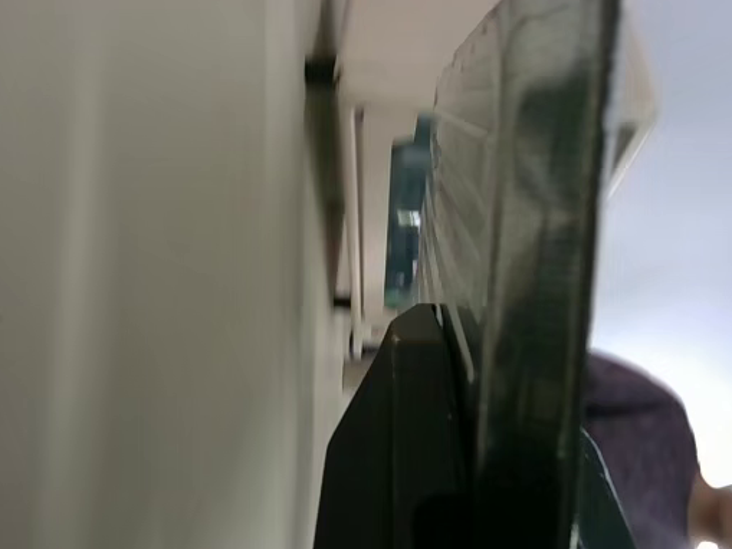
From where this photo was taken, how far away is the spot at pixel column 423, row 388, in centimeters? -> 6.6cm
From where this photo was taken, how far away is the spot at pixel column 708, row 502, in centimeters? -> 89.4cm
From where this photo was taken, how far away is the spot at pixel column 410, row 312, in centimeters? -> 8.8cm
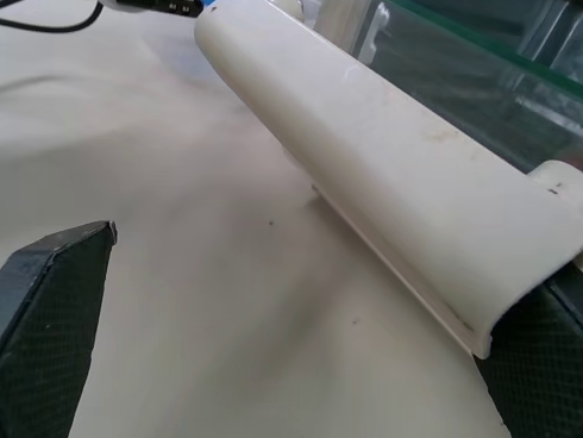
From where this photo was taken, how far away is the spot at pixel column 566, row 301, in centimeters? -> 6.8cm
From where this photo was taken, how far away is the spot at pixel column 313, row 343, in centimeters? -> 21.7cm
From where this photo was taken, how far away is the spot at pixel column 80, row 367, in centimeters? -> 7.8cm
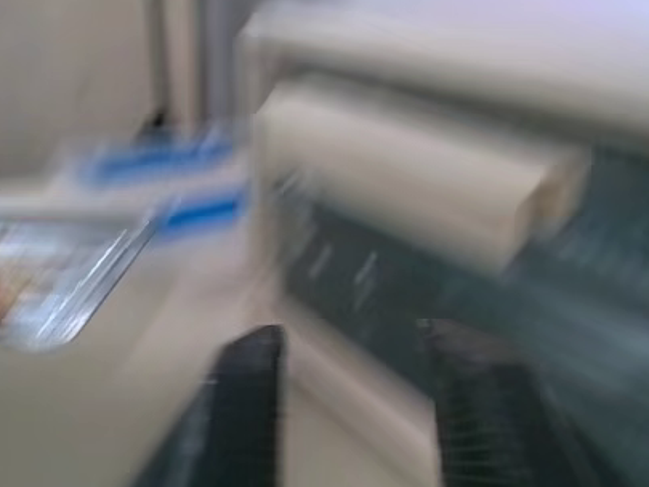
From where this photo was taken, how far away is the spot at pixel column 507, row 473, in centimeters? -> 6.2cm
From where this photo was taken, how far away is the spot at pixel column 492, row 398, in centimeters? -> 7.0cm
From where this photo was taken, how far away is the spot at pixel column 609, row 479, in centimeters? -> 6.2cm
